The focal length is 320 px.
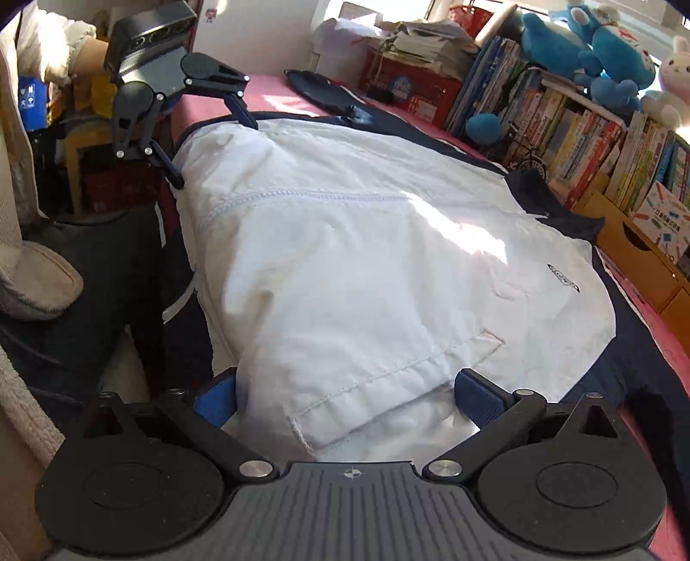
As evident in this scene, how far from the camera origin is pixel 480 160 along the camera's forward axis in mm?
492

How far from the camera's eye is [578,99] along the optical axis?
43.1cm

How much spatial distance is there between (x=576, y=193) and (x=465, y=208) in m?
0.36

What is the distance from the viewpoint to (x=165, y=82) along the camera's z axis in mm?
217

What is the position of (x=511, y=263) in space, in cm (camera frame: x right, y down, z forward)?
(14.9, -3.2, 27.7)

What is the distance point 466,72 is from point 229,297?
77.9 centimetres

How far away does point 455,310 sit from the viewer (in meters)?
0.20

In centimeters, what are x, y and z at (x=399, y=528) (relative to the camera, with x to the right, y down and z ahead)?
(0.8, 3.7, 4.1)

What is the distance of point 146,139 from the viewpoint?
0.23 m

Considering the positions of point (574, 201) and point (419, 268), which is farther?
point (574, 201)

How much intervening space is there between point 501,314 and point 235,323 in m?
0.18

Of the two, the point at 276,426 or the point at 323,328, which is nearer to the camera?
the point at 276,426

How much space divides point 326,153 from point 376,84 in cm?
70.1

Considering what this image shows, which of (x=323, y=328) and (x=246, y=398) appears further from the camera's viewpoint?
(x=323, y=328)

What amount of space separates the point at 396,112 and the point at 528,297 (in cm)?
62.8

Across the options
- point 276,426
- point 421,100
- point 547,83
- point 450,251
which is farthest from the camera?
point 421,100

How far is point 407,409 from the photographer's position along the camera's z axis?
0.14 metres

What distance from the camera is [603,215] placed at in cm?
44.6

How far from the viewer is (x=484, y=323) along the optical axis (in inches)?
8.12

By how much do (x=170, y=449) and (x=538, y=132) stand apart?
754 millimetres

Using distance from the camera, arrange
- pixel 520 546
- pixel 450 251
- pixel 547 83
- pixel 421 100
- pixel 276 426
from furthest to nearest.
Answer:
1. pixel 421 100
2. pixel 547 83
3. pixel 450 251
4. pixel 276 426
5. pixel 520 546

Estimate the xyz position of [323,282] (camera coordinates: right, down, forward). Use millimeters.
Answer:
(-16, -8, 173)

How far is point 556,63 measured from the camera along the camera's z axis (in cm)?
43.7
